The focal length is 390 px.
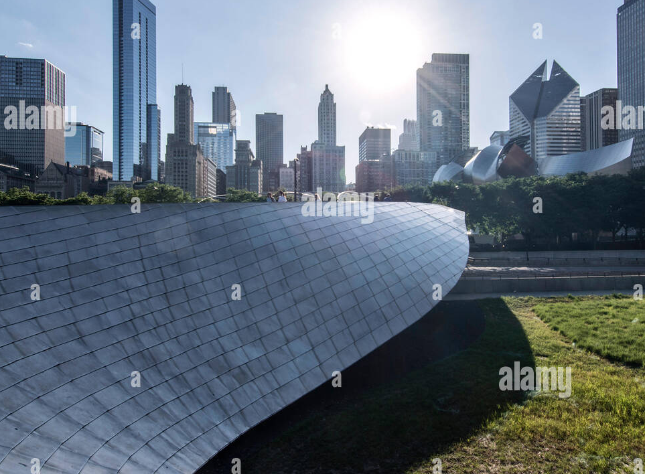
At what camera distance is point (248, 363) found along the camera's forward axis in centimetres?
877

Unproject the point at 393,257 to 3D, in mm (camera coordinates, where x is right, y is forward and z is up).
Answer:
(2588, 14134, -745)

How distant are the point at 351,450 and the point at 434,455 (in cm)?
164

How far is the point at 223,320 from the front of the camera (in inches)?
368

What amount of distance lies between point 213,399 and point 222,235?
5.09 m

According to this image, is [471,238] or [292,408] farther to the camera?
[471,238]

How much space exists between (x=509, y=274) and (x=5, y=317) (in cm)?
2975

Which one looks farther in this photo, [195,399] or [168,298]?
[168,298]

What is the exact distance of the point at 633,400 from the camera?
30.2 feet

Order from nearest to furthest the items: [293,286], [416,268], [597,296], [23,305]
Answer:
[23,305] → [293,286] → [416,268] → [597,296]

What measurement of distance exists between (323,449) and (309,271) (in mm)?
5011

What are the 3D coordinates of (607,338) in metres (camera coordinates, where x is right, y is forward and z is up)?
(10.43, 14.00, -3.72)

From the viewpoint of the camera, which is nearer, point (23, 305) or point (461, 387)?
point (23, 305)

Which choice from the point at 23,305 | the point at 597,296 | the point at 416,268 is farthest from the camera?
the point at 597,296

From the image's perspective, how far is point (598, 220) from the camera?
46233 mm

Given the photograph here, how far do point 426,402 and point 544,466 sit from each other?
3.16 metres

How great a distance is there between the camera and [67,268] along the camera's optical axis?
28.1 ft

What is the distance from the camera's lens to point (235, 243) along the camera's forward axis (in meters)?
11.5

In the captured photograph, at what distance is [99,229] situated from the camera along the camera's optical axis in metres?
9.87

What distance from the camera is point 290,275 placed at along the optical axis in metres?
11.4

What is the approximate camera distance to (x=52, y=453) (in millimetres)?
5416

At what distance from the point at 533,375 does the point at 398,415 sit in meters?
4.83

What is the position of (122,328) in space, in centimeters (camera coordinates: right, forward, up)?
(-399, 804, -183)
